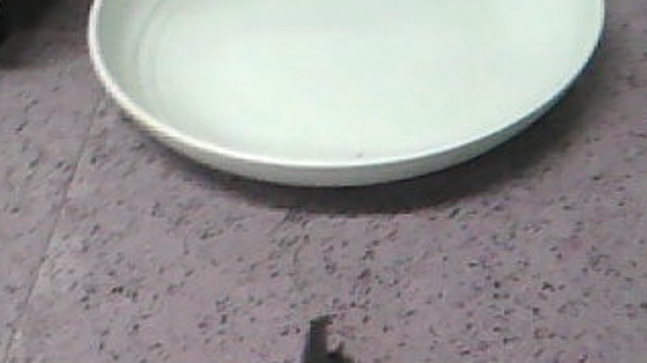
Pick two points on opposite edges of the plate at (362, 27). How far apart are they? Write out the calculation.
Actual size: about 19.1 cm
Edges: (90, 29), (601, 29)
Size in the image = 601 - 90 = 511 px
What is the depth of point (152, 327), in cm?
31.2
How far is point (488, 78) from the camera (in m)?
0.381
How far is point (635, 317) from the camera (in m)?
0.299
